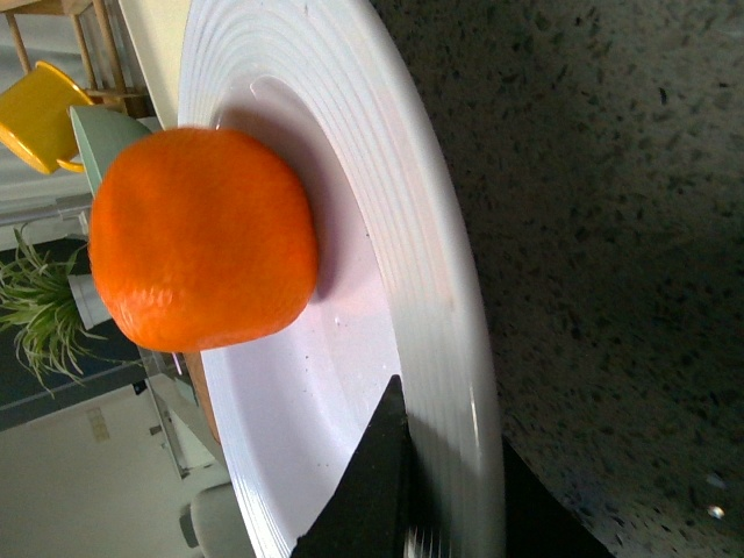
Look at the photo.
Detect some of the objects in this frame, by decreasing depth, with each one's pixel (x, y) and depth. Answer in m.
yellow mug: [35, 121]; 0.376 m
light green bowl: [100, 133]; 0.310 m
orange fruit: [200, 238]; 0.124 m

